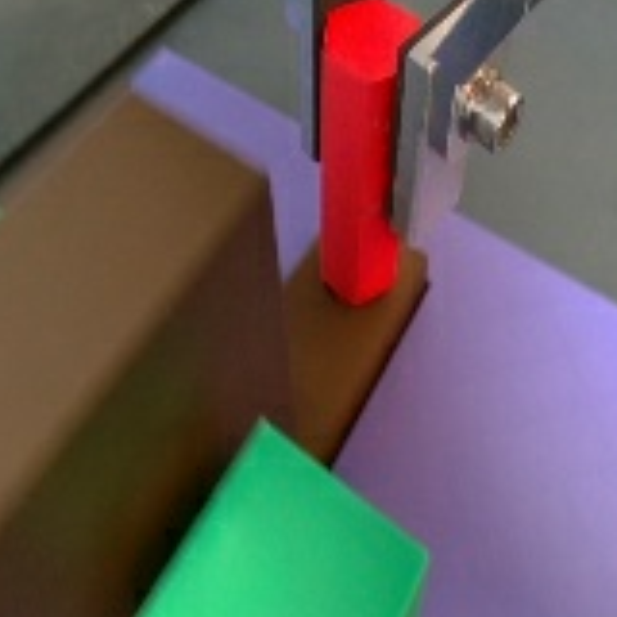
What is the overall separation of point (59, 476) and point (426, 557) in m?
0.047

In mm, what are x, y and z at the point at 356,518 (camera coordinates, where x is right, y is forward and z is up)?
(7, 86, -22)

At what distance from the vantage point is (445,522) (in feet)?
0.466

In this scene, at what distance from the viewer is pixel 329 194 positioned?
0.491ft

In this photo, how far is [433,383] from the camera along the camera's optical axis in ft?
0.525

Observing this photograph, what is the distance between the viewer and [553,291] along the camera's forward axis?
17.2 centimetres

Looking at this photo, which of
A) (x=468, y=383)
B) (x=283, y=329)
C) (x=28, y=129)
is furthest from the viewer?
(x=28, y=129)

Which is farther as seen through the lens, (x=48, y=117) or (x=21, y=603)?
(x=48, y=117)

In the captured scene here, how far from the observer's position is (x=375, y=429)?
0.154 meters

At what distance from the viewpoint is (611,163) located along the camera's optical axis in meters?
0.270

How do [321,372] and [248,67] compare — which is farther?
[248,67]

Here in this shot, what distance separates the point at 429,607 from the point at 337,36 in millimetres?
96

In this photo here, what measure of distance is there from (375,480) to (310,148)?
0.063 metres

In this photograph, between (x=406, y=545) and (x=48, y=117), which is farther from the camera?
(x=48, y=117)

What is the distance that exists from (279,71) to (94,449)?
0.878 ft

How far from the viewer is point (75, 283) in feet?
0.254

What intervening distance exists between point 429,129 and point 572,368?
0.072 meters

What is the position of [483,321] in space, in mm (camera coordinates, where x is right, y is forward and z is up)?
(50, 168, -3)

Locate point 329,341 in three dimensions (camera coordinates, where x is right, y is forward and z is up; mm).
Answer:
(6, 158, -6)

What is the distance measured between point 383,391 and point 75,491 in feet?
0.327

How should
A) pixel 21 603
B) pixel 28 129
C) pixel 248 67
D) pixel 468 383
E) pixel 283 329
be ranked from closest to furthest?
pixel 21 603 → pixel 283 329 → pixel 468 383 → pixel 28 129 → pixel 248 67

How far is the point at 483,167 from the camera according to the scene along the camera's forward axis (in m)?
0.274

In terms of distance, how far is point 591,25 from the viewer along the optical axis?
322mm
